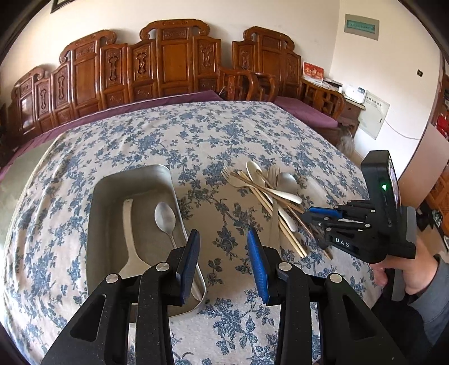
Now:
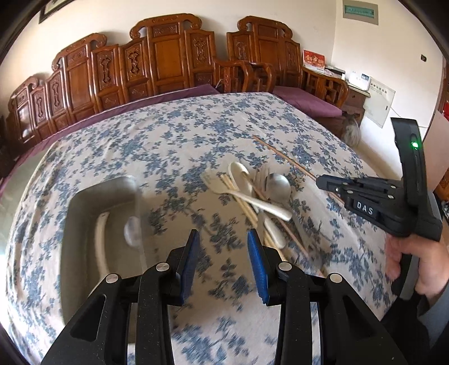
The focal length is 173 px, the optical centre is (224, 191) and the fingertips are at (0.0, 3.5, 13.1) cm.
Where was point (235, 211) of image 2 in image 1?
[252, 201]
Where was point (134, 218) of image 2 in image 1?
[164, 203]
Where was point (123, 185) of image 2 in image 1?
[152, 173]
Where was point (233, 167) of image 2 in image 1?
[249, 165]
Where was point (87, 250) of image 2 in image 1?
[109, 235]
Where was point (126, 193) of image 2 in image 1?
[153, 181]
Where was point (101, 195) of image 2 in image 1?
[126, 182]
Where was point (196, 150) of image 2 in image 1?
[212, 149]
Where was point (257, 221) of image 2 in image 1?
[272, 210]
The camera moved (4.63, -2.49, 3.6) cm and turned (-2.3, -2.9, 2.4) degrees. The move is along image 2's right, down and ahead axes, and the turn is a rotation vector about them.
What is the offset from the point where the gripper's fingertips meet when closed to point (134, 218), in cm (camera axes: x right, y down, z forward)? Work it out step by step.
In image 1: (164, 203)
Lens distortion: too large to triangulate
Depth: about 20.8 cm
Right of the camera: about -12.0 cm
Down from the camera: about 3.7 cm
From the fingertips = (right, down, depth) - fingertips = (-12.0, 3.7, 20.8) - (0.0, 3.5, 13.1) = (-12.0, 0.2, 7.7) cm
Would the fingertips close on that exact spot? no
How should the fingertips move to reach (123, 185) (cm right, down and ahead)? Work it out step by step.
In image 1: (152, 173)
Lens distortion: too large to triangulate
Depth: about 22.0 cm
Right of the camera: about -14.5 cm
Down from the camera: about -0.8 cm
From the fingertips = (right, down, depth) - fingertips = (-14.5, -0.8, 22.0) - (0.0, 3.5, 13.1) = (-14.5, -4.3, 8.9) cm
Would the fingertips close on that exact spot? no
